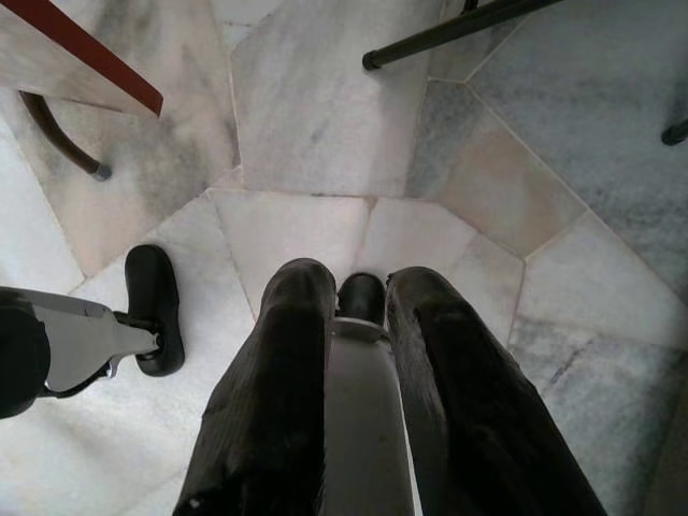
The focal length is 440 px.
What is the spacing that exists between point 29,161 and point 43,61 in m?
0.469

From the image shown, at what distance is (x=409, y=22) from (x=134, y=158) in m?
0.446

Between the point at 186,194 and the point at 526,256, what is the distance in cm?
50.6

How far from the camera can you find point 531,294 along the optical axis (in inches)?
24.77

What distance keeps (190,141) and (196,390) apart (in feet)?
1.232

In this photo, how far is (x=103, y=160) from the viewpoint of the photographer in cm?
64.6

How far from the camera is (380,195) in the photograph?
2.064ft

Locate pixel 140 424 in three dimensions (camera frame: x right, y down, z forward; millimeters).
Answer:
(-317, 260, 669)

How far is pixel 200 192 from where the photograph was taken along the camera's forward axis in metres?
0.642

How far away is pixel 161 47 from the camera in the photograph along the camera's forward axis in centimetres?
63.0

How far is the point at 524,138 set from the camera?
0.614m

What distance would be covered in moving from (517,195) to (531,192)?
20 millimetres

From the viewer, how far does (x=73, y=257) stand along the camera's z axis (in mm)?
659

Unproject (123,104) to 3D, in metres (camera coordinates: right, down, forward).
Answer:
(-0.181, -0.124, 0.352)

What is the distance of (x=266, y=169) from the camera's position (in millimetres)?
636

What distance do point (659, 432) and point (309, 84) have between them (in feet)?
2.356

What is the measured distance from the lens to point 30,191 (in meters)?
0.656

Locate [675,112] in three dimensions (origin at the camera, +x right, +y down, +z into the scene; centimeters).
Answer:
(46.1, -20.0, 60.2)
